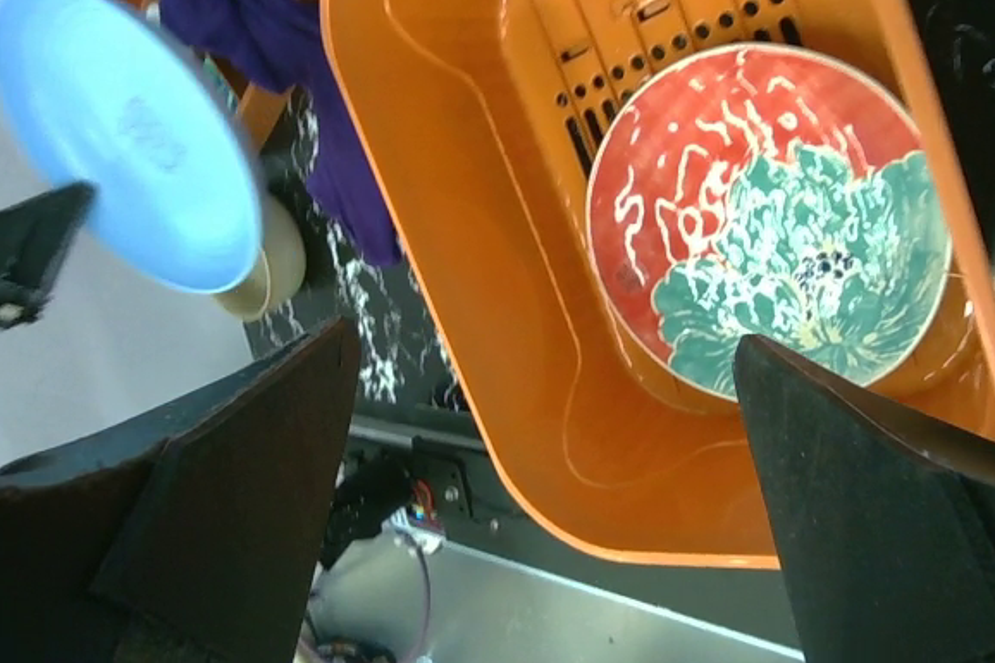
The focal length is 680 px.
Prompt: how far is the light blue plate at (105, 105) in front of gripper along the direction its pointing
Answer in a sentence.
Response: That'd be 26cm.

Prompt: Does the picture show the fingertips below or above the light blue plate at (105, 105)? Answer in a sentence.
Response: The fingertips appear below the light blue plate at (105, 105) in the picture.

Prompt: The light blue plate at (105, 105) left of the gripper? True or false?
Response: True

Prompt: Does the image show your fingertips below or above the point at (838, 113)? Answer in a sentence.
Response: The fingertips appear below the point at (838, 113) in the image.

